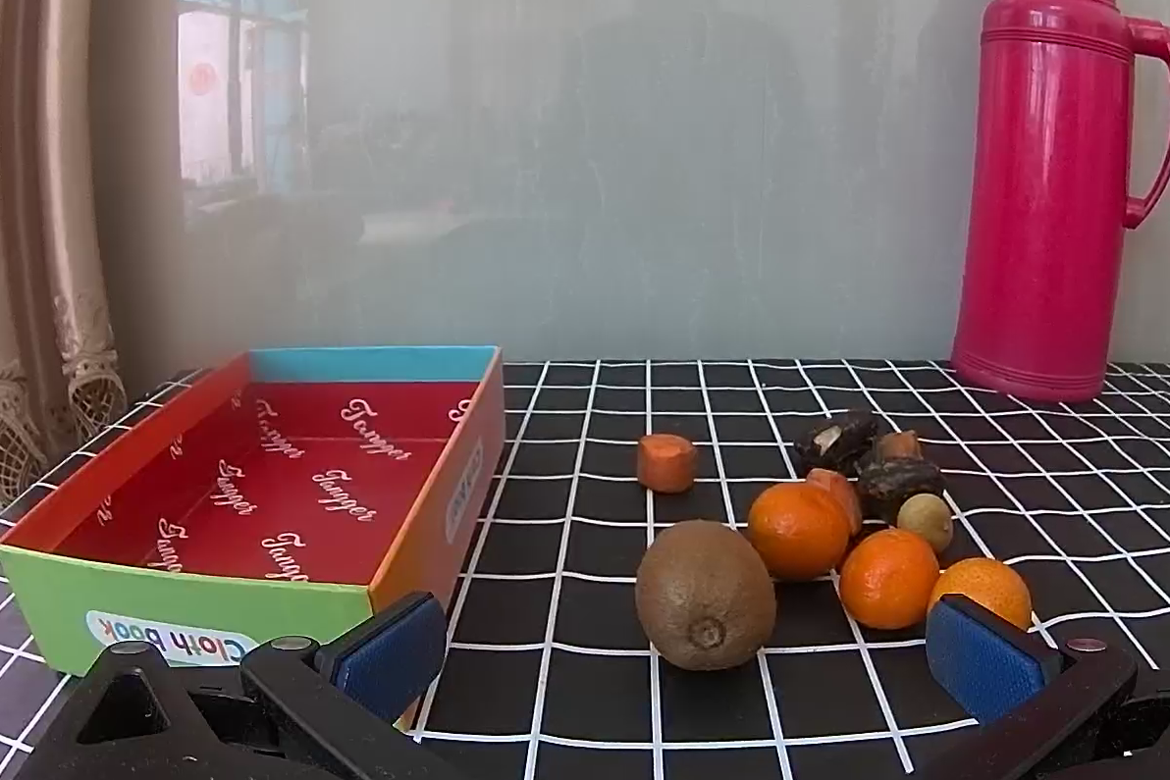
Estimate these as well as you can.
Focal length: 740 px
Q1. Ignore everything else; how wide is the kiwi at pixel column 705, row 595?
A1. about 4.7 cm

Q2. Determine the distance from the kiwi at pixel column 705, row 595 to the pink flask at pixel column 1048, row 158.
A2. about 42.7 cm

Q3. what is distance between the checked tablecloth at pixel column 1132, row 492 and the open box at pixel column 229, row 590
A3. about 44.2 cm

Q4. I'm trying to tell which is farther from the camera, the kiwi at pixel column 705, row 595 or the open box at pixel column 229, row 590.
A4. the kiwi

